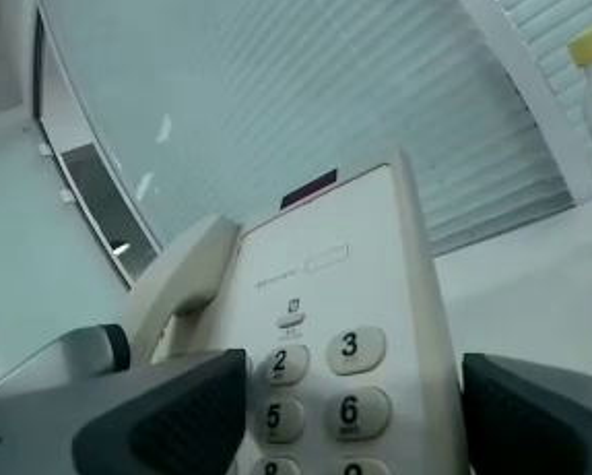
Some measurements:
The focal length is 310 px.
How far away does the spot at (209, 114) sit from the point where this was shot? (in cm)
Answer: Around 58.2 cm.
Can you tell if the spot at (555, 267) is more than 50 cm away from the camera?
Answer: Nope.
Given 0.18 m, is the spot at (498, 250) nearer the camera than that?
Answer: Nope.
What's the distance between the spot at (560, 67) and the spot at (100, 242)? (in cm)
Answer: Around 194.7 cm.
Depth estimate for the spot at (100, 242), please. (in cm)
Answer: Around 161.7 cm.
